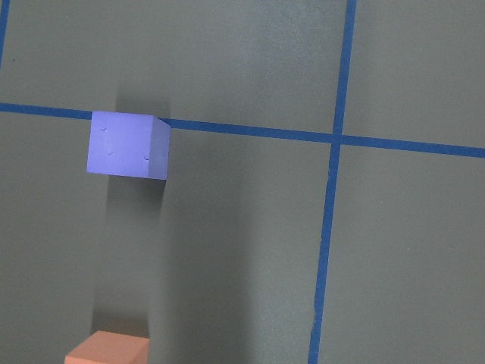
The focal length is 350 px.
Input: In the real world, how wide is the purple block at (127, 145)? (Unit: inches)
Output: Maybe 3.2 in.
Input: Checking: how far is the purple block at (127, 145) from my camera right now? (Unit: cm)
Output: Close to 33.6 cm.
